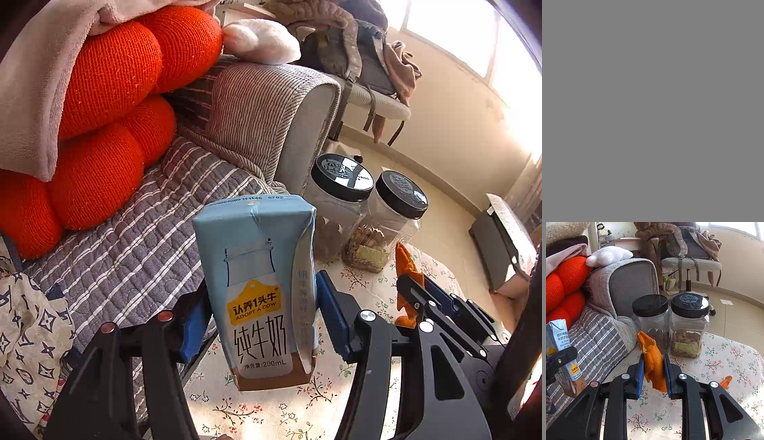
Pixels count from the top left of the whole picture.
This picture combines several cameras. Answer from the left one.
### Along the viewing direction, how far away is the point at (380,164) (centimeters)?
130.0 cm

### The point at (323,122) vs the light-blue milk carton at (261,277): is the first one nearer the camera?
nope

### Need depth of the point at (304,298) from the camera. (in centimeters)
9.5 cm

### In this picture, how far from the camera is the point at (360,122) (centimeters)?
142.7 cm

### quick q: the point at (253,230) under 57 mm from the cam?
nope

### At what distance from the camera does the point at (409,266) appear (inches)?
6.1 in

